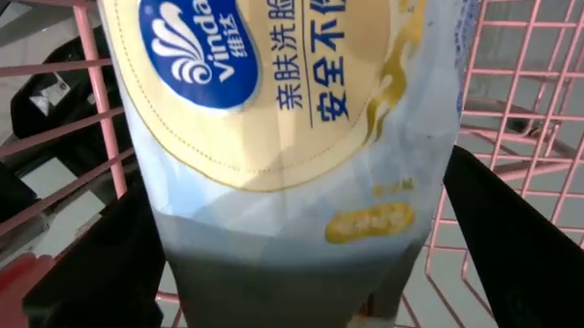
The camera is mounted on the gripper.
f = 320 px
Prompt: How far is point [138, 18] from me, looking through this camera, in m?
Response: Looks like 0.053 metres.

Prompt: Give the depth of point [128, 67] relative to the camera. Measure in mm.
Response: Approximately 56 millimetres.

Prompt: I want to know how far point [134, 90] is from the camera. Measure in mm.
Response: It's 57 millimetres away.

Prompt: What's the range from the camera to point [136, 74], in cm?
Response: 5.6 centimetres from the camera.

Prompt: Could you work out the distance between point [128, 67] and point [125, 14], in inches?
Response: About 0.4 inches apart.

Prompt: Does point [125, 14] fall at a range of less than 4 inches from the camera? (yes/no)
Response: Yes.

